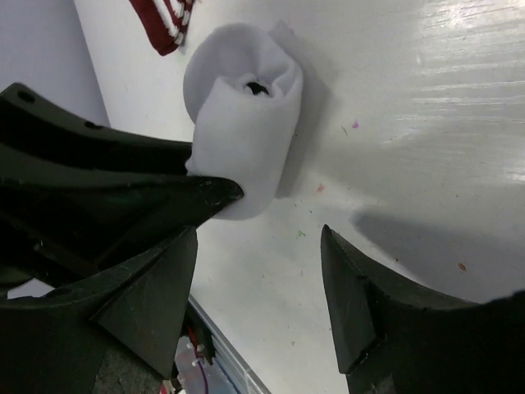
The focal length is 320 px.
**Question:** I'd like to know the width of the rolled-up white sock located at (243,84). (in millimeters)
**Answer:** about 48 millimeters

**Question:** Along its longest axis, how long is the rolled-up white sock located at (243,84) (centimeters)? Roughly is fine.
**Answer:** about 10 centimeters

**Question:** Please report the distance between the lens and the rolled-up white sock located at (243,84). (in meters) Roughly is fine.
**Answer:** about 0.15 meters

